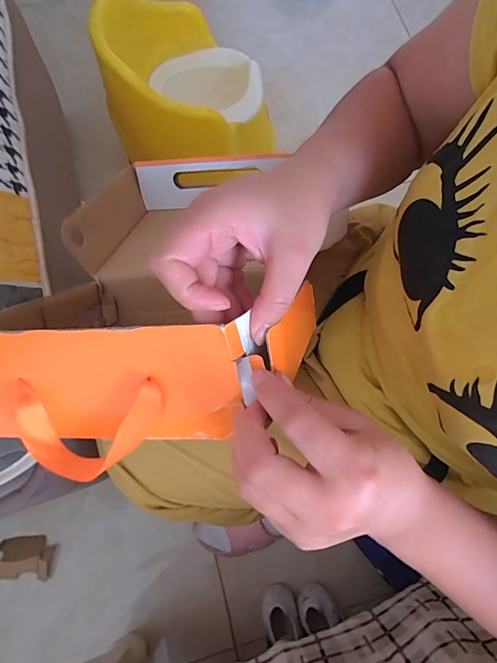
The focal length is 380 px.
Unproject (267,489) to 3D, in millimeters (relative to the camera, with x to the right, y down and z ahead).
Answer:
(11, 75, 182)

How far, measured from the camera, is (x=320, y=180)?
0.698 feet

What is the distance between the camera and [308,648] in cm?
42.9

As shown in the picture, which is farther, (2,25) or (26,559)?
(26,559)

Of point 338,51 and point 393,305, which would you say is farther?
point 338,51

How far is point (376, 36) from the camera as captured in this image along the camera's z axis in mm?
1054

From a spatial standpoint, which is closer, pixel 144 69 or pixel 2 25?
pixel 2 25

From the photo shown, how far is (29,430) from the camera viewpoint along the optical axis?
0.871 ft

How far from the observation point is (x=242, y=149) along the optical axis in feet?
2.699

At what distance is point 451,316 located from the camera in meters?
0.233

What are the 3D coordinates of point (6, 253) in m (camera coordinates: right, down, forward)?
(-0.273, -0.090, 0.472)

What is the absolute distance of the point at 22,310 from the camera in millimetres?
328

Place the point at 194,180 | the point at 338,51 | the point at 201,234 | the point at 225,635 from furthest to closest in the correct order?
1. the point at 338,51
2. the point at 225,635
3. the point at 194,180
4. the point at 201,234

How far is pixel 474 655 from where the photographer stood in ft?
1.041

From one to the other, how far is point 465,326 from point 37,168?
35.52 inches

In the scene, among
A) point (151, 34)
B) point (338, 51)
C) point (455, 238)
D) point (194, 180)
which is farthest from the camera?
point (338, 51)

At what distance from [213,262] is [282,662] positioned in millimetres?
458

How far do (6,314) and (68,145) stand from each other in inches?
29.81

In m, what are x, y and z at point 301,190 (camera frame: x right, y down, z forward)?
(0.032, -0.078, 0.207)

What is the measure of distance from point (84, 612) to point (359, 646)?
0.521 meters

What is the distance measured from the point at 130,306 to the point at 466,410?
0.324 meters

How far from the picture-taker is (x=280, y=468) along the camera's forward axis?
182mm

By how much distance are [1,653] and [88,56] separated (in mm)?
1403
